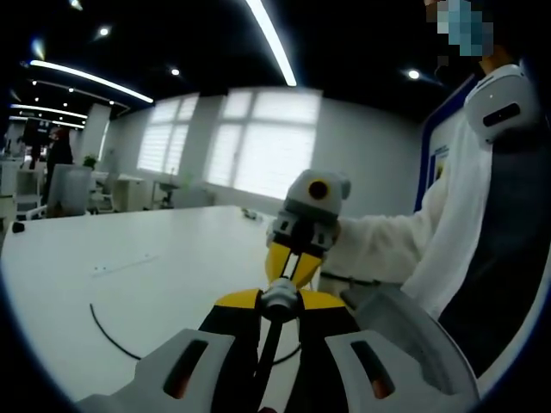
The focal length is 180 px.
Q1. Range to the gland located at (280, 298)?
A1. 0.09 m.

Q2. So how far away from us is the spot at (184, 114) in this picture?
A2. 2.83 m.

Q3. Distance of the spot at (244, 144) from the lens?
A3. 2.58 m.

Q4. Give the depth of the spot at (391, 165) relative to the camera.
A4. 2.08 m.

Q5. Tell me which of the spot at (372, 138) and the spot at (175, 124) sits nearer to the lens.
A5. The spot at (372, 138).

Q6. depth of the spot at (318, 113)
A6. 2.28 m.

Q7. What's the distance to the spot at (325, 144) from the camera position?
A7. 2.30 m.

Q8. Kindly provide the distance between the gland located at (280, 298) and the spot at (391, 165).
A8. 2.59 m.

